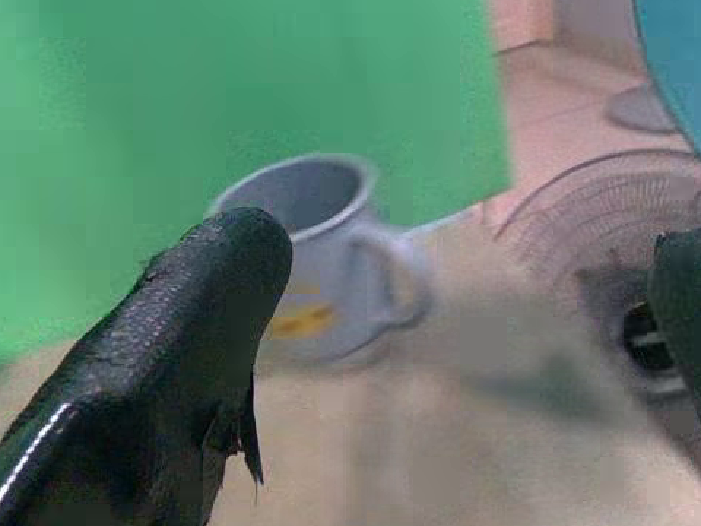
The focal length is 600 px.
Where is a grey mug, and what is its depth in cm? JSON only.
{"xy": [341, 303], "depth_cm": 29.1}
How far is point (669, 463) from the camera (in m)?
0.233
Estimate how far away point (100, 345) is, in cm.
6.1
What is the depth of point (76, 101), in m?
0.306
